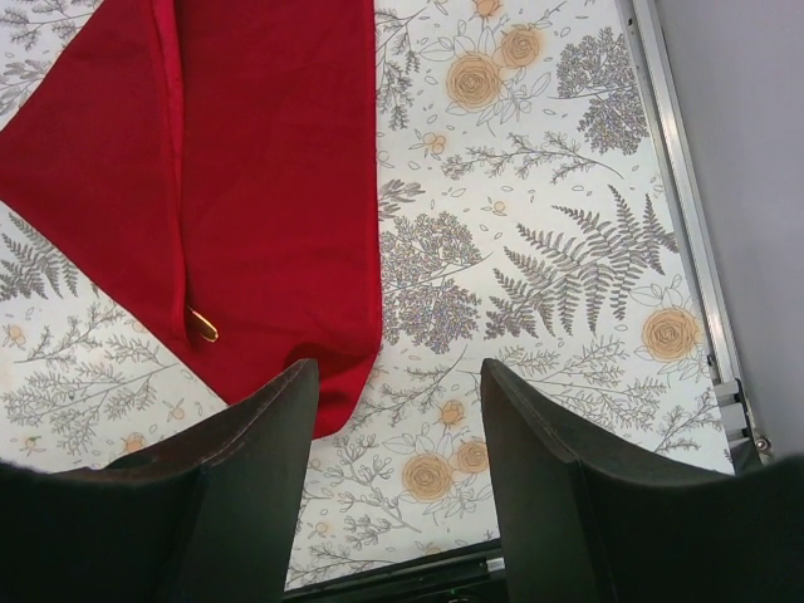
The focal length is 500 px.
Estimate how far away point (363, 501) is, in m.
0.396
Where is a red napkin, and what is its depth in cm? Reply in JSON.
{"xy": [191, 150], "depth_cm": 37.3}
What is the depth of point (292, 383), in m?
0.119
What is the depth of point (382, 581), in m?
0.402
